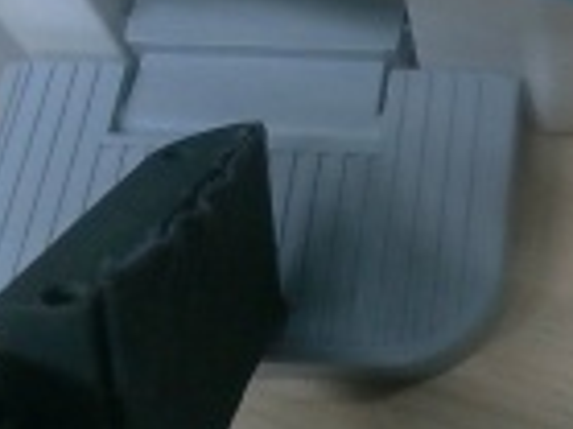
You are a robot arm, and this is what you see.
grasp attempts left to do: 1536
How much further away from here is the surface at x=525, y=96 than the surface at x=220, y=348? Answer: Close to 27 mm.
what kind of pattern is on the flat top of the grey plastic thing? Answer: it has a row of thin parallel grooves running across it.
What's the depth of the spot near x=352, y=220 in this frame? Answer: That's 102 mm.
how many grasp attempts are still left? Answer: 1536 grasp attempts
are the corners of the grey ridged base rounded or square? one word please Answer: rounded
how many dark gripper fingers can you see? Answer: just one
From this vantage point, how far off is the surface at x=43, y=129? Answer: It's roughly 114 mm from the lens.
